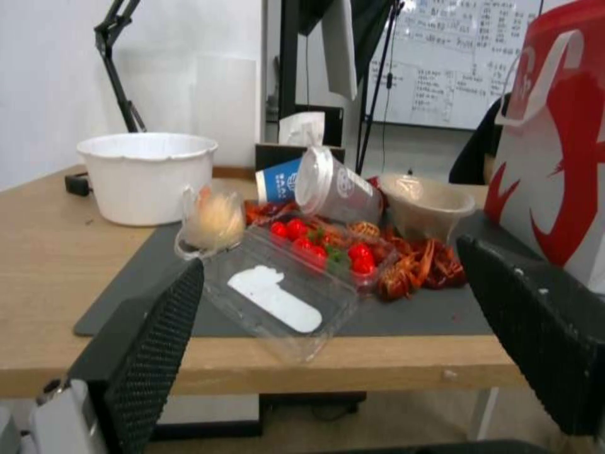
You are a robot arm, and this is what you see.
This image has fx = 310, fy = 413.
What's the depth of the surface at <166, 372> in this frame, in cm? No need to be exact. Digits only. 9
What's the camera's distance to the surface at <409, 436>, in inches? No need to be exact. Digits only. 45
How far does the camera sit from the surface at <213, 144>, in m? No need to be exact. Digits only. 0.59
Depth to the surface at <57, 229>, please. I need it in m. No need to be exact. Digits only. 0.46
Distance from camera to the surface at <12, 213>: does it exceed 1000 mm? No.
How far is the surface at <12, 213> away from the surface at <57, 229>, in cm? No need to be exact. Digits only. 11
